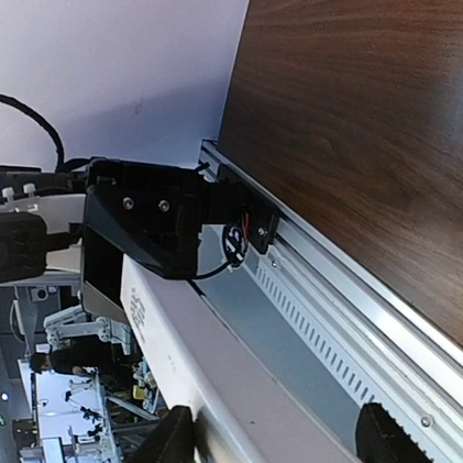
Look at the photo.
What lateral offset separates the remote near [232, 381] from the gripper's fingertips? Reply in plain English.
The side offset from the fingertips to the remote near [232, 381] works out to 1.2 cm to the left.
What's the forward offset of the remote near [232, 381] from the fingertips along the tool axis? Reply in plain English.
The forward offset of the remote near [232, 381] from the gripper's fingertips along the gripper's axis is 0.6 cm.
